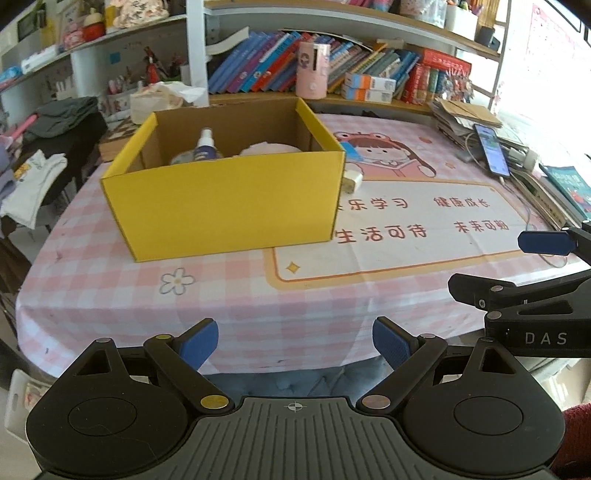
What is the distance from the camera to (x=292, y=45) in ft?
1.993

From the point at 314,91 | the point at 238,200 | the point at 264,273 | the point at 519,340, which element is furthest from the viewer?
the point at 314,91

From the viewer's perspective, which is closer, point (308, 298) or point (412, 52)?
point (308, 298)

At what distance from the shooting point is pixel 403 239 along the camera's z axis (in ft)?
1.131

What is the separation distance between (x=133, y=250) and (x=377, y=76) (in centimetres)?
79.8

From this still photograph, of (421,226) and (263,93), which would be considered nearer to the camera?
(421,226)

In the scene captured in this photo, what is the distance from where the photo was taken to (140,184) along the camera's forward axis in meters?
0.222

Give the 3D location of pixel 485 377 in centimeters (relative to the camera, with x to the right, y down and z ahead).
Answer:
(5.4, 3.5, 6.0)

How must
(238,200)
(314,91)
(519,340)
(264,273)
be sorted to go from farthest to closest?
(314,91)
(264,273)
(238,200)
(519,340)

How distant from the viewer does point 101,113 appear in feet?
1.961

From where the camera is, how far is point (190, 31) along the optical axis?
1.542 feet

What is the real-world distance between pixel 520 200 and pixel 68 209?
3.034ft

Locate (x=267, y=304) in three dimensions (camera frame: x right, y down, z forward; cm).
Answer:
(-2.9, 4.9, 26.8)

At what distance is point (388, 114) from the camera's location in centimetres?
76.0

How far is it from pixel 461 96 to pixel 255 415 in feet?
3.360

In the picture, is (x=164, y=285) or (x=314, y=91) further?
(x=314, y=91)

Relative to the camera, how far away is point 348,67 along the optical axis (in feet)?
2.200

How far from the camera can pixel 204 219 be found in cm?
26.9

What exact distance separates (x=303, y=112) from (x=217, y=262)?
0.807 ft

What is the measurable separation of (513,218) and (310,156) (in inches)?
17.42

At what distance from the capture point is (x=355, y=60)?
0.656 m

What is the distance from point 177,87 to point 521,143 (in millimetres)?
915

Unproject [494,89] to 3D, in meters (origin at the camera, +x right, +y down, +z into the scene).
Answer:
(0.673, -0.562, 0.627)
